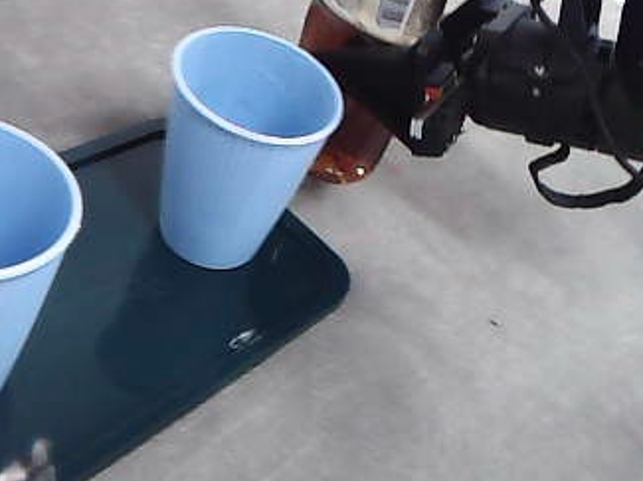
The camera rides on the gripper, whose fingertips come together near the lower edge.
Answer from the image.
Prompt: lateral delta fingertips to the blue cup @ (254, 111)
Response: left by 6.0 cm

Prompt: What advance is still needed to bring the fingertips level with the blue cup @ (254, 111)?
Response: 37.5 cm

